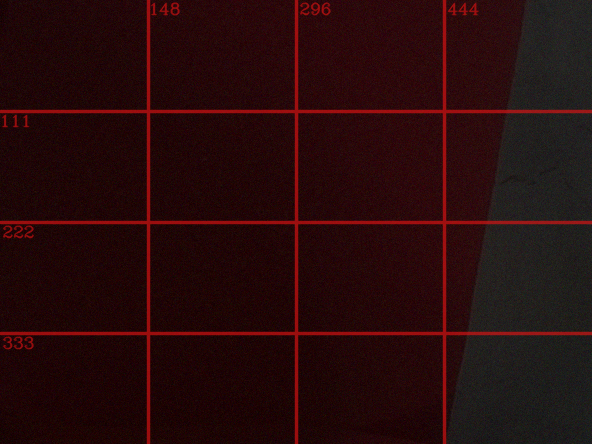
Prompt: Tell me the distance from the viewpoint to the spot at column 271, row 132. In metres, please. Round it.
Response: Around 0.09 meters.

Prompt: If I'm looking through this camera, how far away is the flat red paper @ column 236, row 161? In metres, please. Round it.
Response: Around 0.09 meters.

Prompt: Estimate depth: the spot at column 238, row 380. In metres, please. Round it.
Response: Around 0.09 meters.

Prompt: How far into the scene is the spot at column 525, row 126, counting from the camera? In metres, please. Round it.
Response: Around 0.15 meters.

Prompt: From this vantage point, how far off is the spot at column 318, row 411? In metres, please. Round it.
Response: Around 0.10 meters.

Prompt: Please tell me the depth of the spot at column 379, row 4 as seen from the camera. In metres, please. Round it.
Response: Around 0.11 meters.

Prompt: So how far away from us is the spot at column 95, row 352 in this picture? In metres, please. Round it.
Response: Around 0.08 meters.

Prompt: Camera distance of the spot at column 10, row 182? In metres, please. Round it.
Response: Around 0.07 meters.

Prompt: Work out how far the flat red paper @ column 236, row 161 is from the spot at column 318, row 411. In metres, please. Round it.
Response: Around 0.04 meters.

